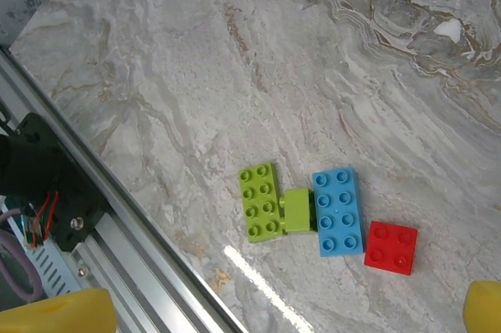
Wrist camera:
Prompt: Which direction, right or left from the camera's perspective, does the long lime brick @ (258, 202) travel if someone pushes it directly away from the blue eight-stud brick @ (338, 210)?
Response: left

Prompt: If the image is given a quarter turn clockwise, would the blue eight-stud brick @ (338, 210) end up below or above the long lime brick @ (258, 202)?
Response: below

